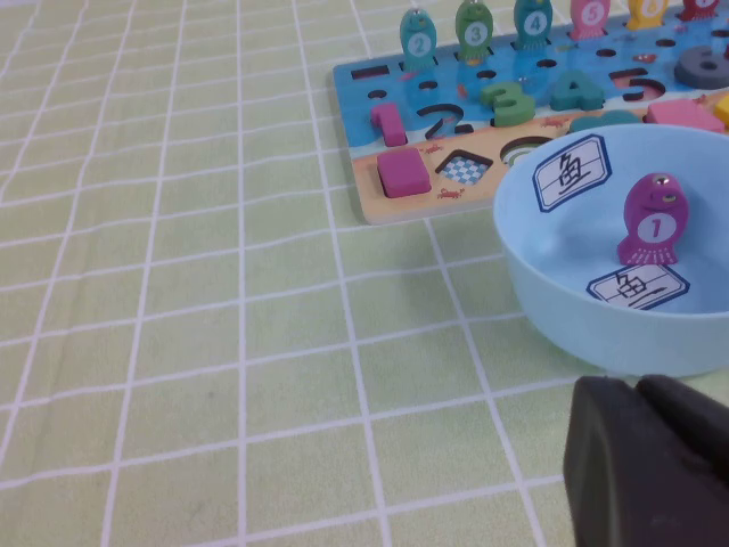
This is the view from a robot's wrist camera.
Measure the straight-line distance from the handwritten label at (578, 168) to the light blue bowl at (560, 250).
0.037 m
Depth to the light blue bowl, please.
0.316 m
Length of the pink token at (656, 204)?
0.040 m
